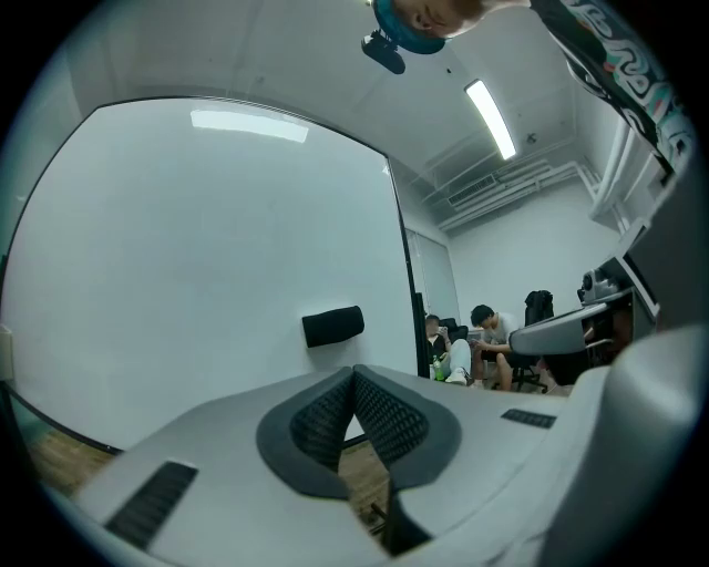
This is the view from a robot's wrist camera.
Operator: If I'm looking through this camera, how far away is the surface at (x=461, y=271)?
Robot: Approx. 305 centimetres.
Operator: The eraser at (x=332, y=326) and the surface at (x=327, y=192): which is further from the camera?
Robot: The surface at (x=327, y=192).
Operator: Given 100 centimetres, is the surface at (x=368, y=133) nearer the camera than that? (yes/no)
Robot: No.
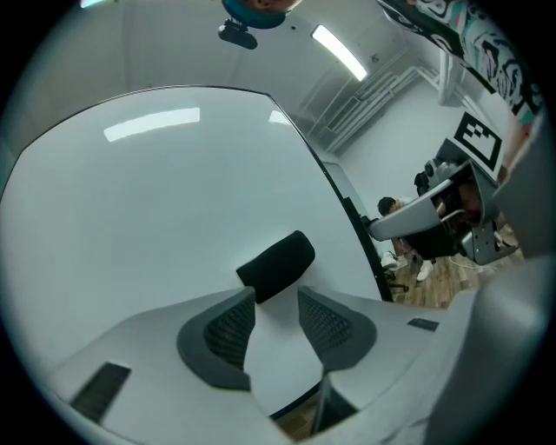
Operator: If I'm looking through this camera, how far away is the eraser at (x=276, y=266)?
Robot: Approx. 16 centimetres.
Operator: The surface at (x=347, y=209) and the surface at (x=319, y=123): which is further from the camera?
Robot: The surface at (x=319, y=123).
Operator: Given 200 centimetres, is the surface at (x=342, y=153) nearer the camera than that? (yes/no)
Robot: No.
